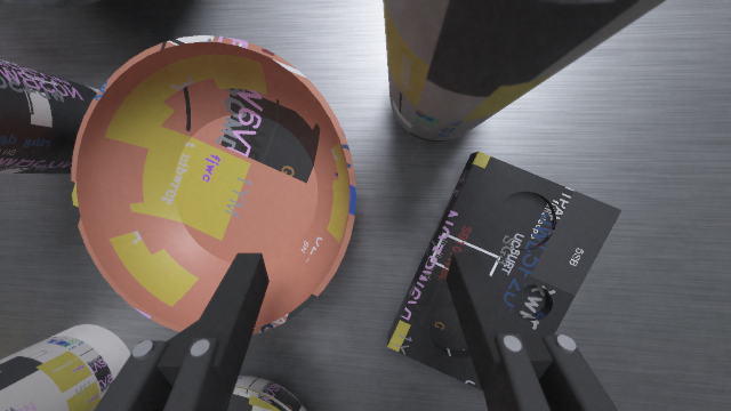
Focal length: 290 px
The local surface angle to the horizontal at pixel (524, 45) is 90 degrees.
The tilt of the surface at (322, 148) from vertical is 45 degrees.
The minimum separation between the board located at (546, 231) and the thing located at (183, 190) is 4.6 centimetres.
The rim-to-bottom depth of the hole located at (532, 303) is 0.7 centimetres.
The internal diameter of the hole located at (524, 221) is 3.0 centimetres.
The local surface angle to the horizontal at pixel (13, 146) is 90 degrees.
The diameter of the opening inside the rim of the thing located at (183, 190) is 13.5 centimetres.
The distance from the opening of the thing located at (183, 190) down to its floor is 3.4 centimetres.
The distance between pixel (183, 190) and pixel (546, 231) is 20.4 centimetres.
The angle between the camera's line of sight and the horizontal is 82 degrees.
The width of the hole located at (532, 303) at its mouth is 1.9 centimetres.
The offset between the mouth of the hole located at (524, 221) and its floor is 0.4 centimetres.
